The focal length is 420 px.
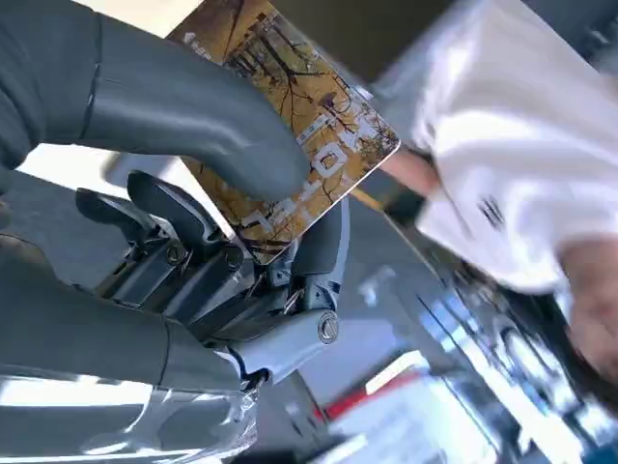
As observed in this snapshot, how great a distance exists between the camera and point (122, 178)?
403 millimetres

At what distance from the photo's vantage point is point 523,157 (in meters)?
0.737

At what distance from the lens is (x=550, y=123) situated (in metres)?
0.696

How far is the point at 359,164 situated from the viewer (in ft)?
0.401

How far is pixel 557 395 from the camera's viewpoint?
153.6cm

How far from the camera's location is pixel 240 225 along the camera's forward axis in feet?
0.435

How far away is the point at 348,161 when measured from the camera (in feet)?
0.403

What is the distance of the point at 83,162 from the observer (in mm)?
380

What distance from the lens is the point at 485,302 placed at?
1.830m
